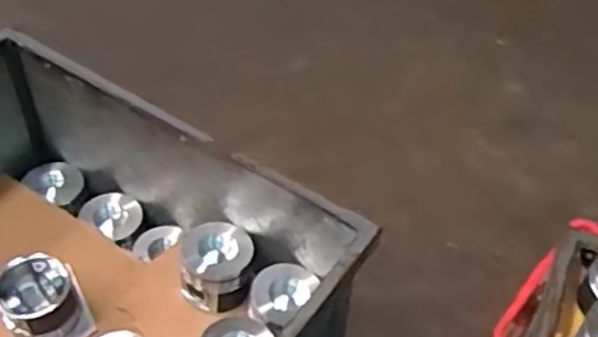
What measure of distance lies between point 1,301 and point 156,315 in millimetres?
236

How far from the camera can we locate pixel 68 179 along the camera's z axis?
4.772ft

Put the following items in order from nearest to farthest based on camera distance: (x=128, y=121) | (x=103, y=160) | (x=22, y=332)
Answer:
(x=22, y=332)
(x=128, y=121)
(x=103, y=160)

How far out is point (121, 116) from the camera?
1.25 meters

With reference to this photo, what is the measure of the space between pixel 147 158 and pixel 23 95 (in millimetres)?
273

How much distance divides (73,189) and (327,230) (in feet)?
1.90

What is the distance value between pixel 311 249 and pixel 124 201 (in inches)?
16.57

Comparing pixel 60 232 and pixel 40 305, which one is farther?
pixel 60 232

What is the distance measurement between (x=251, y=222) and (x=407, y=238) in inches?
50.89

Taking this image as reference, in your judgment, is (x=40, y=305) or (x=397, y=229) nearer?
(x=40, y=305)

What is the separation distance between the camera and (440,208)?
2.45m

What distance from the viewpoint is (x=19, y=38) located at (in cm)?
129.9

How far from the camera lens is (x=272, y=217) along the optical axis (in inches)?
46.18

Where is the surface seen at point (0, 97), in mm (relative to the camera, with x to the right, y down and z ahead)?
(-536, -127, 1350)

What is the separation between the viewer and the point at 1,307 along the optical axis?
3.685ft

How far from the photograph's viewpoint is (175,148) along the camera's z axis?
122.4 centimetres

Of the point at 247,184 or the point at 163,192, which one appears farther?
the point at 163,192

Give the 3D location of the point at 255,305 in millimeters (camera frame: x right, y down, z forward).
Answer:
(-68, 215, 1171)

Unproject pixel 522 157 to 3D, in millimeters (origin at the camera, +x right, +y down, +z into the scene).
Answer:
(709, -34, 2374)

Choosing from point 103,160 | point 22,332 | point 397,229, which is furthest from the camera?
point 397,229

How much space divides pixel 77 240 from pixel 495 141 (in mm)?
1532

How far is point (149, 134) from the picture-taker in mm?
1235

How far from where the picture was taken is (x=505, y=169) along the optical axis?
2394mm
